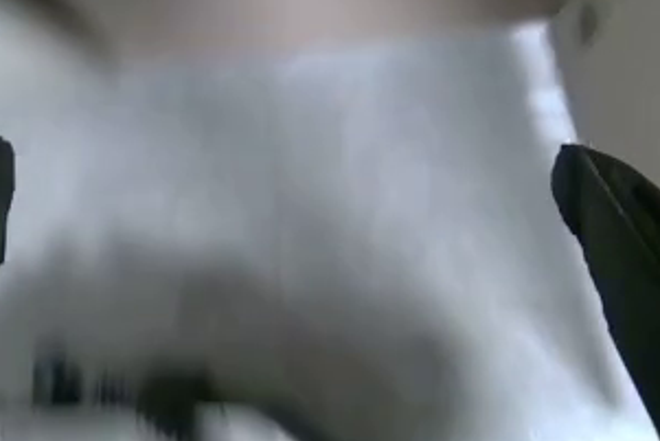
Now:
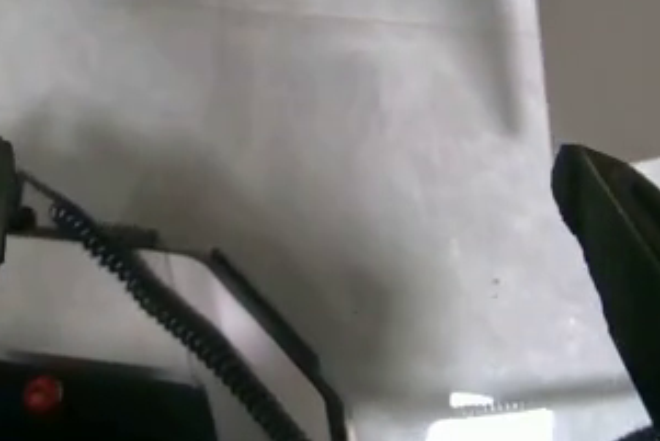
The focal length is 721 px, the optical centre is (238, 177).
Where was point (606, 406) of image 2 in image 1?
out of view
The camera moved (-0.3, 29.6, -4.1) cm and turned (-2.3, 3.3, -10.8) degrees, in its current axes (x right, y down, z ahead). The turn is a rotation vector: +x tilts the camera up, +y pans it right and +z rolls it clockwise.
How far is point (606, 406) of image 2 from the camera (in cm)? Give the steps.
In image 1: out of view, so can't triangulate
Depth: about 71.1 cm
